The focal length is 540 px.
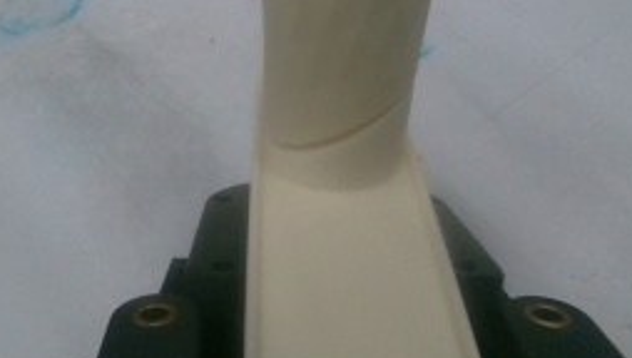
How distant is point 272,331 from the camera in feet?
0.24

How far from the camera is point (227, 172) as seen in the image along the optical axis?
22.0 centimetres

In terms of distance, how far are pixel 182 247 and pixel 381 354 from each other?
14.4 cm

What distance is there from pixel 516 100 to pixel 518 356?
183 mm

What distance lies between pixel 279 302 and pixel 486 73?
194mm

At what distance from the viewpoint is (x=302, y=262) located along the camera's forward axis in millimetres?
83

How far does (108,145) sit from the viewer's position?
9.19 inches

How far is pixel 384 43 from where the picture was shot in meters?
0.08

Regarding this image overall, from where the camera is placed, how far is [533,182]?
0.21m

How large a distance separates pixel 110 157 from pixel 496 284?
189 mm

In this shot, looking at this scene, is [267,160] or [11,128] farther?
[11,128]

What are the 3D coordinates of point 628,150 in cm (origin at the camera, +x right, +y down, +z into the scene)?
(11.8, -1.0, 21.4)

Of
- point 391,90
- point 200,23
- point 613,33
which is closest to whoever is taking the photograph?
point 391,90

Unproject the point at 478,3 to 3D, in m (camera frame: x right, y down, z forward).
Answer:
(0.077, -0.083, 0.268)

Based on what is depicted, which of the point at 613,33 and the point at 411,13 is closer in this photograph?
the point at 411,13

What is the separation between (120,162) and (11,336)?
0.267 ft

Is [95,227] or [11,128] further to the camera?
[11,128]

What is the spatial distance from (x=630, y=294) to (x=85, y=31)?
270 mm

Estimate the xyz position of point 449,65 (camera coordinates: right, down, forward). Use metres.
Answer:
(0.058, -0.049, 0.246)

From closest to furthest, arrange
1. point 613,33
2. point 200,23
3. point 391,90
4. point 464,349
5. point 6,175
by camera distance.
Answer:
point 464,349
point 391,90
point 6,175
point 613,33
point 200,23

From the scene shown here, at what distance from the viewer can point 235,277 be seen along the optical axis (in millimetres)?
82

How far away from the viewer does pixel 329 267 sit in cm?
8.2

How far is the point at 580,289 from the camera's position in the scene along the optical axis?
0.18 m
